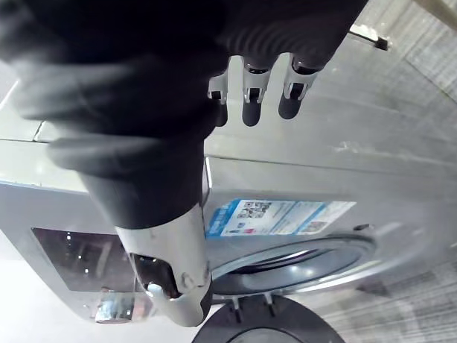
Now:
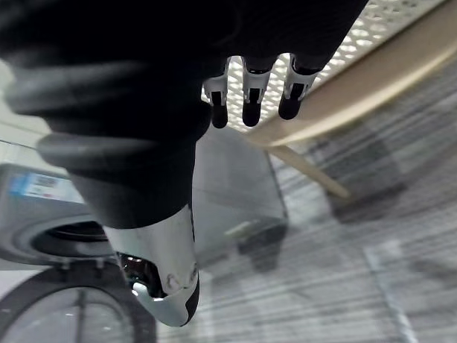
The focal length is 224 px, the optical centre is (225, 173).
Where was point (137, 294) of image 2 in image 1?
on the gripper
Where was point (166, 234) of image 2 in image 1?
on the gripper
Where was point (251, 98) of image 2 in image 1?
on the gripper
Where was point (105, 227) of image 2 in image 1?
on the gripper
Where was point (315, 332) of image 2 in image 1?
out of view
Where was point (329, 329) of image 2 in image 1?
out of view
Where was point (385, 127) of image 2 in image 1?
out of view
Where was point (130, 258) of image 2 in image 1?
on the gripper
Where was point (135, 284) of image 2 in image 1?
on the gripper
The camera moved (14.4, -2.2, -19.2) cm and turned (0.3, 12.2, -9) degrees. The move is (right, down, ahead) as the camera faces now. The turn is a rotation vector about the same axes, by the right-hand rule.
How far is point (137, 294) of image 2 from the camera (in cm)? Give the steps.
Same point in image 1: it moves with the camera, so can't triangulate
Depth ≈ 8.3 cm
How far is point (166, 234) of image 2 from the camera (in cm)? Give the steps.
Same point in image 1: it moves with the camera, so can't triangulate
Depth ≈ 7.1 cm
